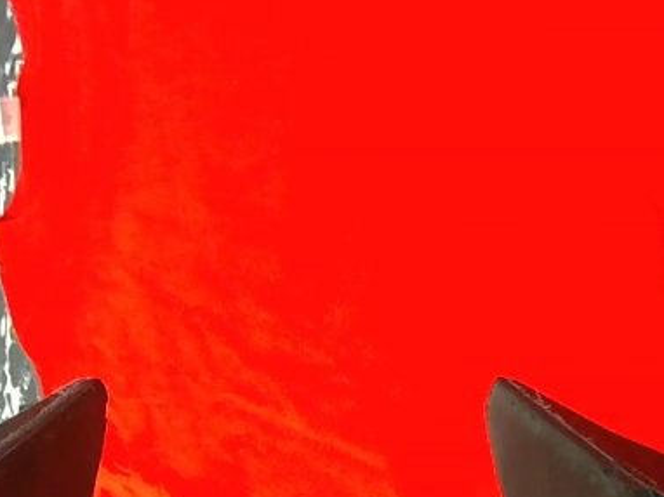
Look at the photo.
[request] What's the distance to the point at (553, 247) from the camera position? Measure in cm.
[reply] approximately 19.1 cm
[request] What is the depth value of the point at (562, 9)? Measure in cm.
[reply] approximately 18.8 cm
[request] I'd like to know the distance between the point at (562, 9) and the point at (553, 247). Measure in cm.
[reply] approximately 6.3 cm
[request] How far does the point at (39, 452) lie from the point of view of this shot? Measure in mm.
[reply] approximately 107 mm
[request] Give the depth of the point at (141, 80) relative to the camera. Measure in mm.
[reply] approximately 322 mm
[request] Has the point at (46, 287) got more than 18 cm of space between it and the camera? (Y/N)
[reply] Y
